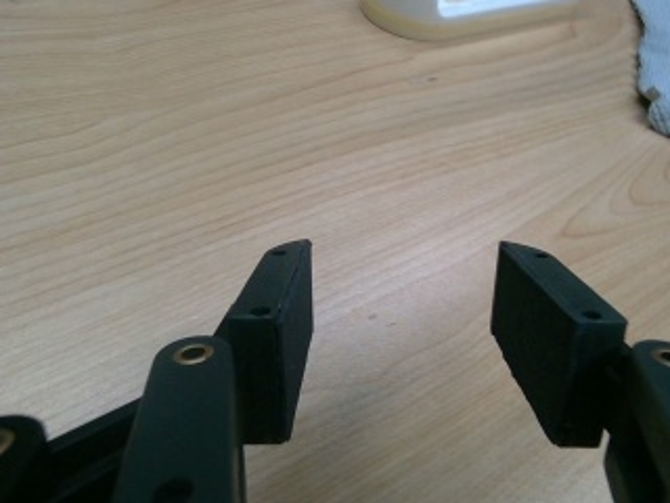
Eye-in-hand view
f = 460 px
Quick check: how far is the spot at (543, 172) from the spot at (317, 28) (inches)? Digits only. 5.7
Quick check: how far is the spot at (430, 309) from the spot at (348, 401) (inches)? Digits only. 1.7
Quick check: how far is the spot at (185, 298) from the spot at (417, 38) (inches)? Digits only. 7.8
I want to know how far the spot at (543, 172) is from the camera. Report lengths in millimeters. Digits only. 201
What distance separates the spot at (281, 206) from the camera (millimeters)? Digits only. 172
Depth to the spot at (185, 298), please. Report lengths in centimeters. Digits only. 14.5
